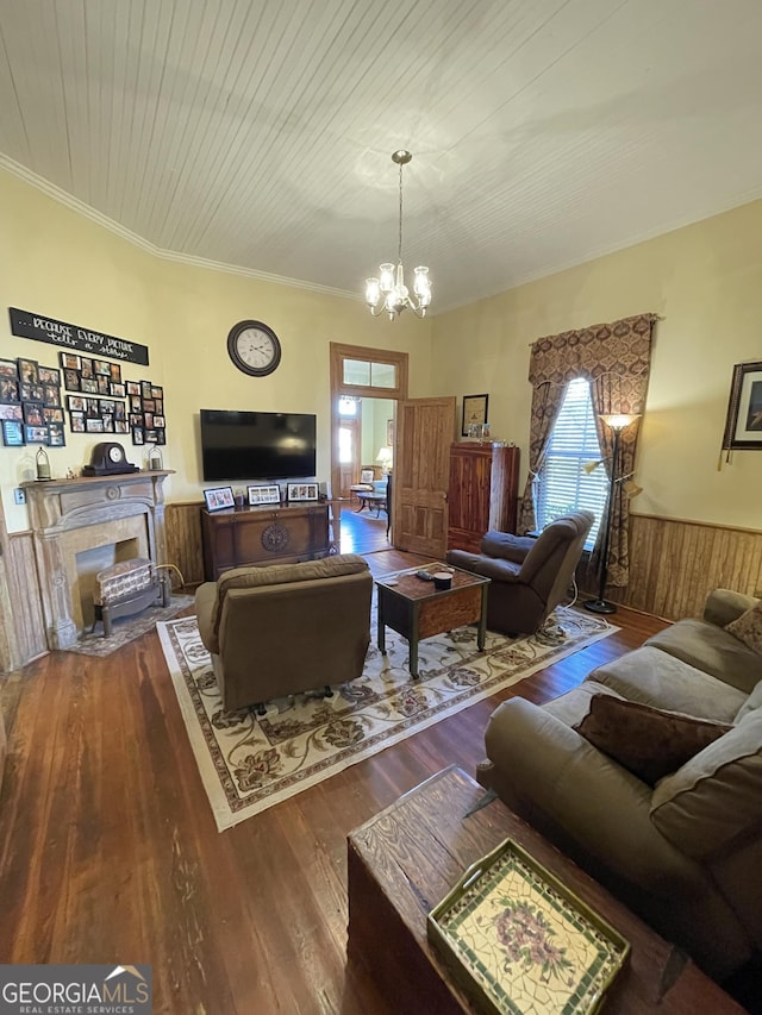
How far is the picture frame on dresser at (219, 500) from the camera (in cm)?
464.5
